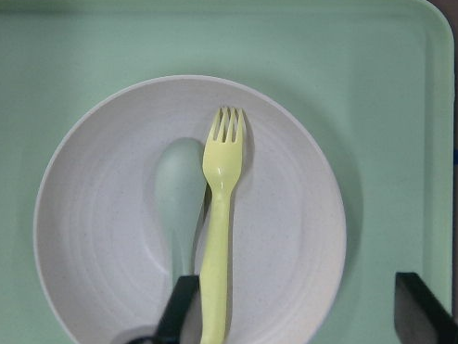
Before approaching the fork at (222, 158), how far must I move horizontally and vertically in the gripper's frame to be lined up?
To line the gripper up with the fork at (222, 158) in its own frame, it should move 1.6 in to the left and 1.3 in up.

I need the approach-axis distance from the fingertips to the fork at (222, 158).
Depth-wise, along the approach, the fork at (222, 158) lies in front of the fingers by 4.7 in.

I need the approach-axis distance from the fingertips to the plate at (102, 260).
Depth-wise, along the approach, the plate at (102, 260) lies in front of the fingers by 5.0 in.

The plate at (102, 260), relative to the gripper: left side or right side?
Aligning the TCP with the plate at (102, 260) requires a shift to the left.

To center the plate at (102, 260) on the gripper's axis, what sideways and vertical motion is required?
The alignment correction needed for the plate at (102, 260) in the gripper frame is 4.9 in to the left and 1.5 in down.

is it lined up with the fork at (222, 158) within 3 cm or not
No

